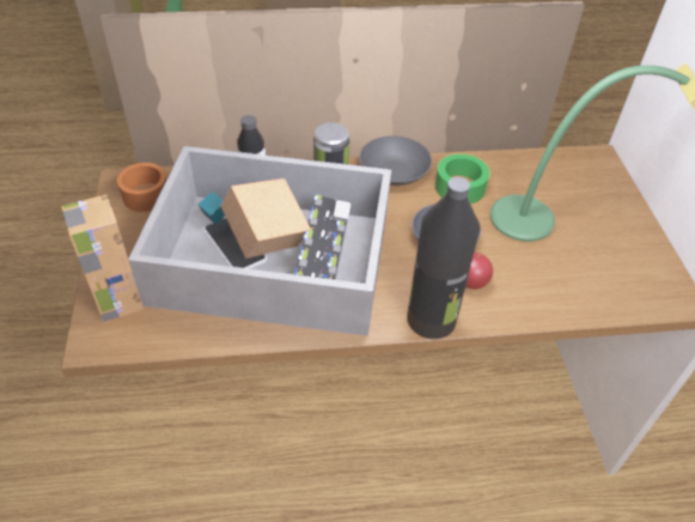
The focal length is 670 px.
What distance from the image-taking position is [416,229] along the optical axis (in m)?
1.300

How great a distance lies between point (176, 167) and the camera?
124.7 centimetres

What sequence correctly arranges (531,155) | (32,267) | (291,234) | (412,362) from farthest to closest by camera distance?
(32,267) → (412,362) → (531,155) → (291,234)

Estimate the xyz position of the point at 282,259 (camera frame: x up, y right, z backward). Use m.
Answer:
(0.003, -0.121, -1.257)

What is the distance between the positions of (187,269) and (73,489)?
32.15 inches

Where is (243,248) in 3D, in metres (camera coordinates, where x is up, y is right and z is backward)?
(0.022, -0.182, -1.169)

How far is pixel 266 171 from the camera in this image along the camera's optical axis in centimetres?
129.0

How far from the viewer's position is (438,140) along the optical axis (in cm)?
192.7

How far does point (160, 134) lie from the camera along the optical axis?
5.919 ft

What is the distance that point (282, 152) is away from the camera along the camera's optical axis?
1895mm

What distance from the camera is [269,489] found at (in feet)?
5.220

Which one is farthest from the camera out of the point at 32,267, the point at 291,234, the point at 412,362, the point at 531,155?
the point at 32,267

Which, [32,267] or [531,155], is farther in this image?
[32,267]

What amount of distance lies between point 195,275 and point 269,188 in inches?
8.46

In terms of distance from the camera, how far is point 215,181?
4.353 ft

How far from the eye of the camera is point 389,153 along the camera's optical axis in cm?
146.6

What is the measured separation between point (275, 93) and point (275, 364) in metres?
0.722

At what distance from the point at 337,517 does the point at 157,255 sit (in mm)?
776

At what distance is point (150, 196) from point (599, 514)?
4.094 ft

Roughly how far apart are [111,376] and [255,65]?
0.900 m

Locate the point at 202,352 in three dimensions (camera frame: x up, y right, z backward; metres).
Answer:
(-0.153, -0.241, -1.114)
